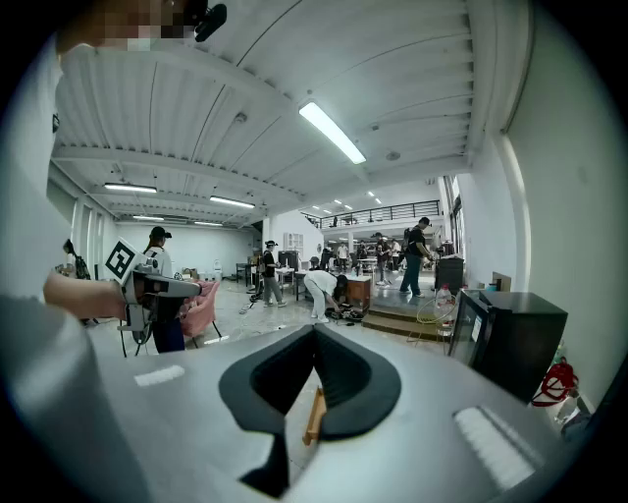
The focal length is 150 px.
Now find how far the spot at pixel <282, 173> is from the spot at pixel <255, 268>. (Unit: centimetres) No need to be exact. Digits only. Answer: 342
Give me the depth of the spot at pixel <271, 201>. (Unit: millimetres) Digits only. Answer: 4605
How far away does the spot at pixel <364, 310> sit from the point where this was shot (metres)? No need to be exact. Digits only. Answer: 2.76
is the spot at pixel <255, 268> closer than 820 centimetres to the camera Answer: Yes
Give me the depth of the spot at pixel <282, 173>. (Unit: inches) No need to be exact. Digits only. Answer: 112
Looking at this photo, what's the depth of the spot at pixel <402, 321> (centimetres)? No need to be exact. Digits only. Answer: 217
